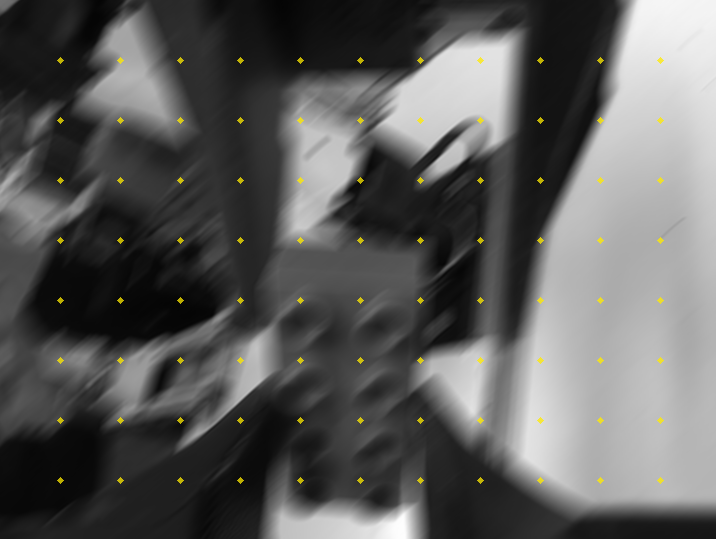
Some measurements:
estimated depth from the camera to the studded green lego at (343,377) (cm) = 13.1
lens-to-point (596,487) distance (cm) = 38.2
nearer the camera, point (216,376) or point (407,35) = point (407,35)
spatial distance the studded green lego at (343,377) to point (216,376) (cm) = 82.8
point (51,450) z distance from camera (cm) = 100.0
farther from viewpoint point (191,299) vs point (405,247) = point (191,299)
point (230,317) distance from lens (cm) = 95.6
